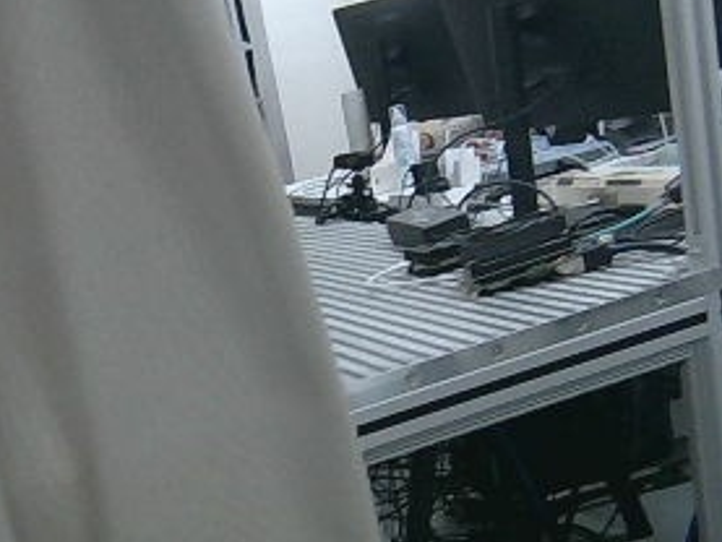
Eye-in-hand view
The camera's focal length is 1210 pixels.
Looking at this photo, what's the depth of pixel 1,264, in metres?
approximately 0.830 m

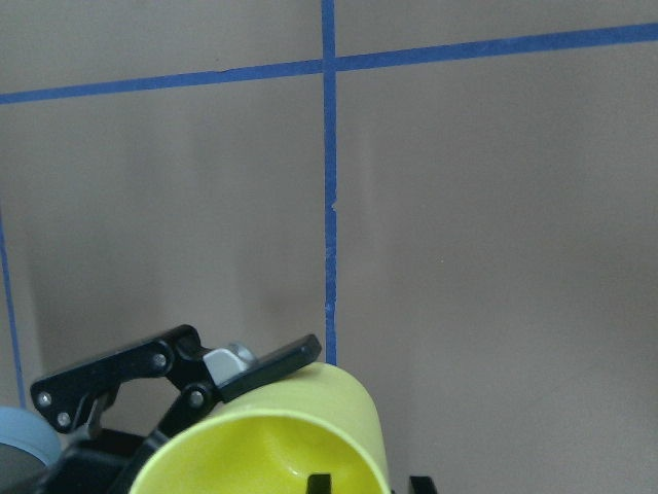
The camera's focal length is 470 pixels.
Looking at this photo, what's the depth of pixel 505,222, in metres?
approximately 0.320 m

